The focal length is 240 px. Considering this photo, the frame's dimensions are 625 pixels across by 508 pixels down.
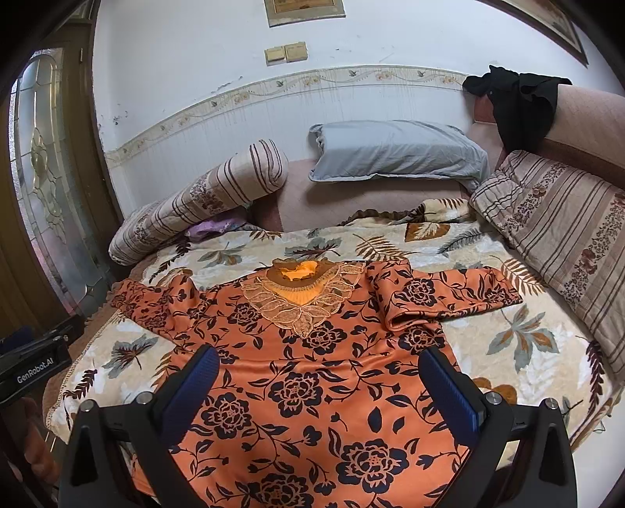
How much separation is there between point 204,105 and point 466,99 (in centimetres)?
116.7

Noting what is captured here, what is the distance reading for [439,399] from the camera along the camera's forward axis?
0.086 m

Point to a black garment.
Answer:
[515,105]

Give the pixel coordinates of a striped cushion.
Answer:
(559, 226)

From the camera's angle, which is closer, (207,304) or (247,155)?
(207,304)

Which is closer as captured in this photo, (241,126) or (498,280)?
(498,280)

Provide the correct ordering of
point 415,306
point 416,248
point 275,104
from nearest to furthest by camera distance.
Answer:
point 415,306, point 416,248, point 275,104

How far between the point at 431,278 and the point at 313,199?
0.457 meters

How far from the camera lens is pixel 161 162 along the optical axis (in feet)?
2.985

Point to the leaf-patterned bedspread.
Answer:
[527,352]

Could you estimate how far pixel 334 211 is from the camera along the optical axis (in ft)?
2.384

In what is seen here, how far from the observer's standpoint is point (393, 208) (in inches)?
27.22

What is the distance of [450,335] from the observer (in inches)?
13.45

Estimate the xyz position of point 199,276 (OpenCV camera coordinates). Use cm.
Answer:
(-31.8, 0.3, 60.1)

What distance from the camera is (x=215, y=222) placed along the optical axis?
0.707 metres

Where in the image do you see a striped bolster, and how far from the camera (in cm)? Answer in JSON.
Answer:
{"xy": [203, 196], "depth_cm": 60.3}

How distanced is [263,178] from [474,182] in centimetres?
67.4

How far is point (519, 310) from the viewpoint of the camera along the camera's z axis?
336 millimetres

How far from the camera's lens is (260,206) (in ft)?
2.545

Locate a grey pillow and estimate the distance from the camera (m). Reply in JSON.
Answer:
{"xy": [394, 151], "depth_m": 0.592}

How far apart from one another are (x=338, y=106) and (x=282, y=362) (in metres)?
0.938

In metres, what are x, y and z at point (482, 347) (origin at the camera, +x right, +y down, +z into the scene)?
(0.262, 0.113, 0.303)
